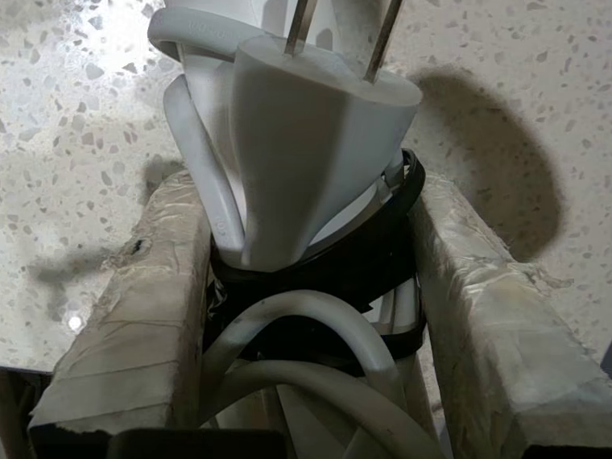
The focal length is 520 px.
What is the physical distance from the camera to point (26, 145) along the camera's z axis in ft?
0.552

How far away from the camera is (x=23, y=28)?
155 mm

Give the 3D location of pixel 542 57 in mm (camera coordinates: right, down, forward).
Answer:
(88, -64, 196)

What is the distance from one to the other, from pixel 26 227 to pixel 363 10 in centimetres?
14.1

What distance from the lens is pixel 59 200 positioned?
6.98 inches

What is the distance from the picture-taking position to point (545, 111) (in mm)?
206

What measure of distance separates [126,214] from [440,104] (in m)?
0.124

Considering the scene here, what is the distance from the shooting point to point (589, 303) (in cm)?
24.5

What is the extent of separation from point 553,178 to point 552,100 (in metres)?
0.033

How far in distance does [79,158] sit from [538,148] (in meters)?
0.176

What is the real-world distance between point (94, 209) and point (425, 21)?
0.442 feet

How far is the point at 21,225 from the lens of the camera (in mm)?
178

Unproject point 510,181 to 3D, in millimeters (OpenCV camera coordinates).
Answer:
(83, -20, 215)

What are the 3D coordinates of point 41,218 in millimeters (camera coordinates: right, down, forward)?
(-96, -4, 178)

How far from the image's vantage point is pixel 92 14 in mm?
158

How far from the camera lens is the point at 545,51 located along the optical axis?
0.195 metres

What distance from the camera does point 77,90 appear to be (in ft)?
0.542

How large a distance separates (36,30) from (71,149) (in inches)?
1.56
